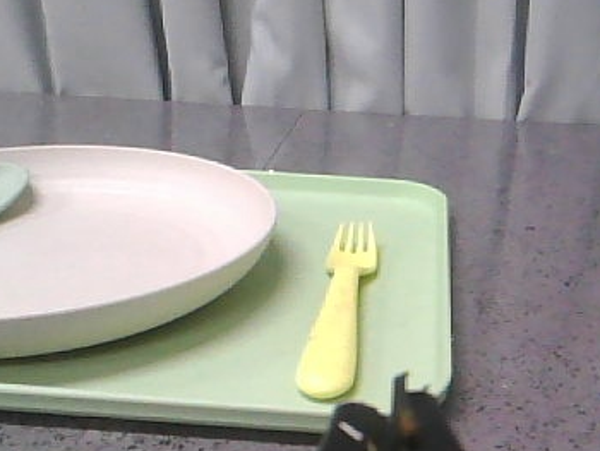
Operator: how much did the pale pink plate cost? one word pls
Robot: Unknown
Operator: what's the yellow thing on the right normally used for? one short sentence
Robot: It's a fork, used for picking up and eating food.
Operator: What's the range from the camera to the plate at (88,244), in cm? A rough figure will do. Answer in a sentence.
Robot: That's 45 cm.
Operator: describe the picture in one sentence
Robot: A pale pink plate and a yellow fork sit on a light green tray on a dark speckled tabletop, with a grey curtain behind and part of a dark gripper at the bottom edge.
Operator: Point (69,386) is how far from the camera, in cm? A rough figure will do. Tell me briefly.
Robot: Estimated at 32 cm.
